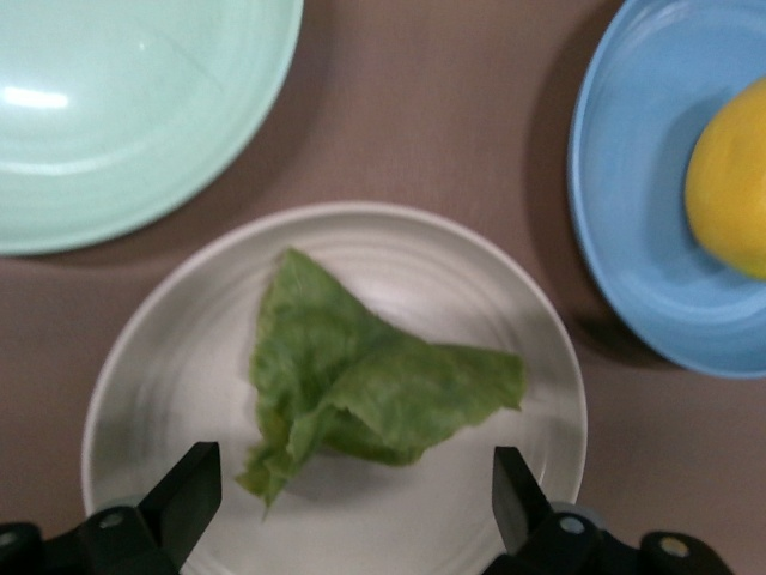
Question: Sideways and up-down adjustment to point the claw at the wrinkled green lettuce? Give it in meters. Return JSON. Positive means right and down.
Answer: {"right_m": -0.003, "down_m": -0.030}

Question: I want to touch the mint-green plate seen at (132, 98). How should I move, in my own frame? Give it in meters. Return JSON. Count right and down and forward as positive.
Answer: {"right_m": -0.083, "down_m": -0.132, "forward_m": 0.016}

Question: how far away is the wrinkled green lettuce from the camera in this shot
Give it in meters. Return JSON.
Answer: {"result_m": 0.164}

